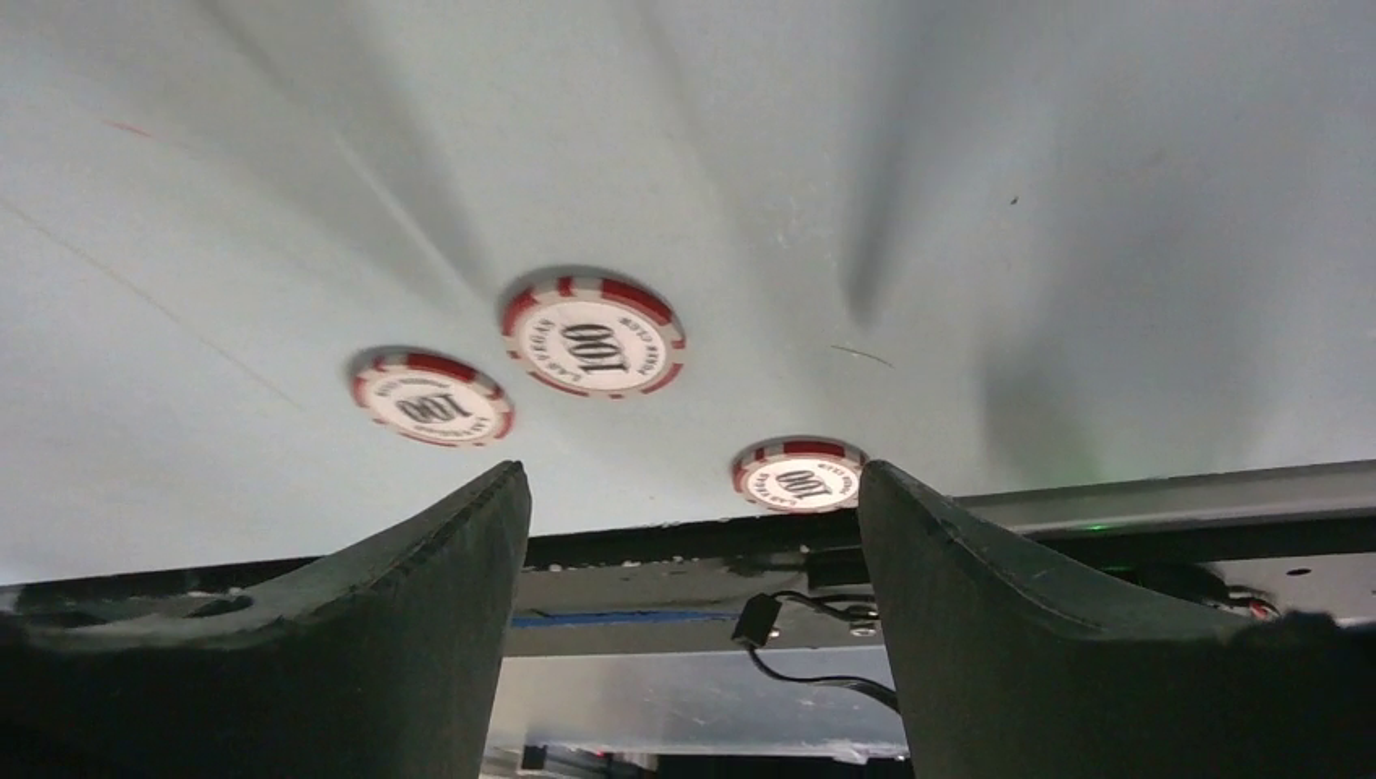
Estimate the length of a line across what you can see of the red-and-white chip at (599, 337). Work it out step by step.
Physical span ≈ 4.0 cm
Opposite edges: (503, 331), (686, 344)
Apparent span = √((686 - 503)² + (344 - 331)²) = 183 px
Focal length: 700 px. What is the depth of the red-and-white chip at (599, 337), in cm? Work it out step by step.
Distance from the camera = focal length · physical span / apparent span = 700 · 4.0 / 183 = 15.3 cm
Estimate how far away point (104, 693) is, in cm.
4.7
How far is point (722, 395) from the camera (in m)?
0.170
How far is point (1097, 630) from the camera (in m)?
0.062
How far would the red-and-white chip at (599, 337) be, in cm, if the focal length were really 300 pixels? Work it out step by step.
Distance from the camera = focal length · physical span / apparent span = 300 · 4.0 / 183 = 6.6 cm
